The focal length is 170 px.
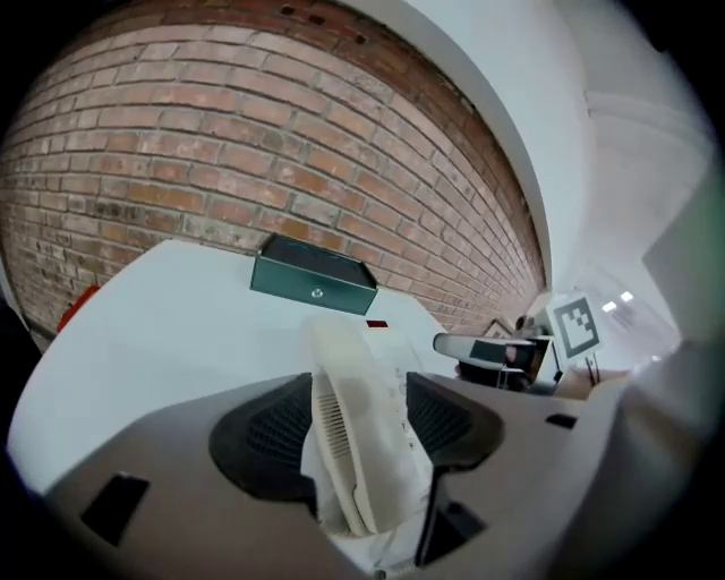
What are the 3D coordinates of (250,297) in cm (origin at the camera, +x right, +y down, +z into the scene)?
(-19.3, 1.2, 26.7)

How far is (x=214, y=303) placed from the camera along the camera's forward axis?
0.707 ft

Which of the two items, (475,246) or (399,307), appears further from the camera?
(475,246)

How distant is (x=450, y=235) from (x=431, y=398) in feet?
2.149

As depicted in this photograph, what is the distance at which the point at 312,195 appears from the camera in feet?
1.199

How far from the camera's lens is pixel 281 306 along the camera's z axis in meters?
0.285

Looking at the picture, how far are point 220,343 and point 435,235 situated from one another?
2.107ft

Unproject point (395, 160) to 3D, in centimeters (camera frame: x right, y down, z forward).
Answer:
(8.9, -34.3, 38.3)

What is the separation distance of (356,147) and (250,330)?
0.438 metres

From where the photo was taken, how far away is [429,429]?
67mm

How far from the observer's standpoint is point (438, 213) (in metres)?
0.519

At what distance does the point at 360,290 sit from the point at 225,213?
35.6 centimetres

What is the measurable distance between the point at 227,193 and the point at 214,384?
37.9 cm

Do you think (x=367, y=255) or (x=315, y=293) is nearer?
(x=315, y=293)

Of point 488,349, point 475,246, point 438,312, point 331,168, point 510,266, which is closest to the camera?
point 488,349

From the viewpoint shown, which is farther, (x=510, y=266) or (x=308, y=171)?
(x=510, y=266)

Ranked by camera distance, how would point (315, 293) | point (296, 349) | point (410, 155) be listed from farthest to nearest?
point (410, 155), point (315, 293), point (296, 349)

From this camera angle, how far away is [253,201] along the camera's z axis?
32.2 cm

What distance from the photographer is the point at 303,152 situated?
30.6 centimetres

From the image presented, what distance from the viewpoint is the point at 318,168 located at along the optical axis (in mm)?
337

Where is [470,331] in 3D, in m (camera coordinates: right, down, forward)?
(0.856, 0.323, 1.202)

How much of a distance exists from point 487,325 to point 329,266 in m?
1.581

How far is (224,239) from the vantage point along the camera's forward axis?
338 mm
